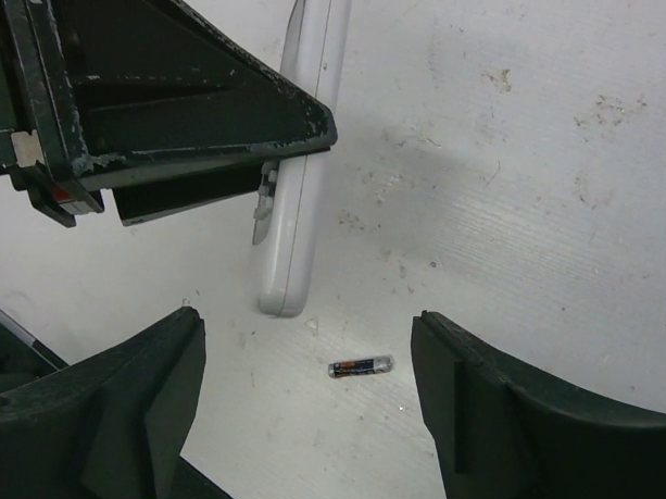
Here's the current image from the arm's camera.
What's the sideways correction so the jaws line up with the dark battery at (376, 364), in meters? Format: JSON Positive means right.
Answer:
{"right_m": 0.042}
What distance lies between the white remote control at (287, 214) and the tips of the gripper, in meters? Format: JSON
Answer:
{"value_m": 0.034}
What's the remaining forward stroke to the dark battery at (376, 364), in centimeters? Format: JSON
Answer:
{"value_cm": 6.6}
